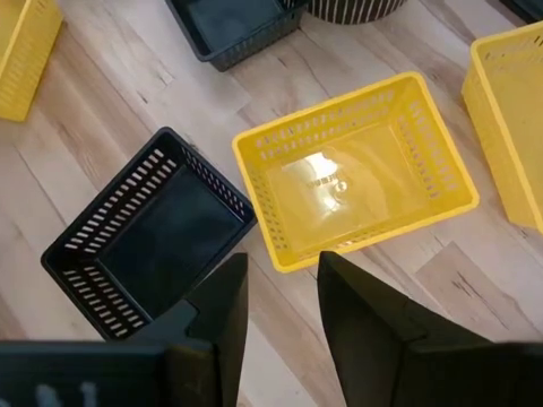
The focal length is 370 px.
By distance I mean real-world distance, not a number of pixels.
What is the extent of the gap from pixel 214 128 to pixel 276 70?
0.271 ft

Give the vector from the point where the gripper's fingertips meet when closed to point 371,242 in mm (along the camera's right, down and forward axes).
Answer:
(67, 9, 157)

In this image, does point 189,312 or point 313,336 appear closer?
point 189,312

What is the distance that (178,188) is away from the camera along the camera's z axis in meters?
0.35

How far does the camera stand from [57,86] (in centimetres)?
37.9

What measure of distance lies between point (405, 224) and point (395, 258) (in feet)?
0.15

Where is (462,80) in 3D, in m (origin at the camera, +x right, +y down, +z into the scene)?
(0.171, -0.111, 0.340)

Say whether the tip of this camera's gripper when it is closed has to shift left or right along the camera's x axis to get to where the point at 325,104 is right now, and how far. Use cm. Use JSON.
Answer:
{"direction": "right", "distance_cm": 3.8}

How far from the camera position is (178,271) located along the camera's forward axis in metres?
0.33

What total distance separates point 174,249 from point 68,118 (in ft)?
0.60

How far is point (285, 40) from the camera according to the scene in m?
0.36

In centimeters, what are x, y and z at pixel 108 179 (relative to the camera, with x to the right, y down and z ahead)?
(-16.2, -2.4, 35.5)

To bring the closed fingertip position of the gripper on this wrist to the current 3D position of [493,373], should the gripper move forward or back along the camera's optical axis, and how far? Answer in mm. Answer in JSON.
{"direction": "back", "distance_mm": 69}

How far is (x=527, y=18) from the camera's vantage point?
338mm

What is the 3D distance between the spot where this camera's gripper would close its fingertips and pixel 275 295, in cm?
22.1

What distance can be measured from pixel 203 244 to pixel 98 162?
5.43 inches

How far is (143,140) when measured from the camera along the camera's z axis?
35.9cm

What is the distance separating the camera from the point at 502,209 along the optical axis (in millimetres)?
318

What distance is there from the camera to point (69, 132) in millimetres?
368

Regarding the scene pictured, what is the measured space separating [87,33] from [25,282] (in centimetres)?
26.9

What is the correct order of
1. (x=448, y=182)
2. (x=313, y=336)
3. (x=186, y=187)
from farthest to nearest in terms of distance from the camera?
(x=186, y=187) → (x=313, y=336) → (x=448, y=182)

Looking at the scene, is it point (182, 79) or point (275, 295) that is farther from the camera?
point (182, 79)

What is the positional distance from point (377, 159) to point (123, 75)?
10.54 inches

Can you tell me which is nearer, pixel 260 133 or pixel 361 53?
pixel 260 133

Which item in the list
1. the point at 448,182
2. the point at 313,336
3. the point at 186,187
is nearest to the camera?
the point at 448,182

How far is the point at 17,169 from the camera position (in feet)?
1.20

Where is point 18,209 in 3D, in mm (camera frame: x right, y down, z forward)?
(-258, 6, 358)
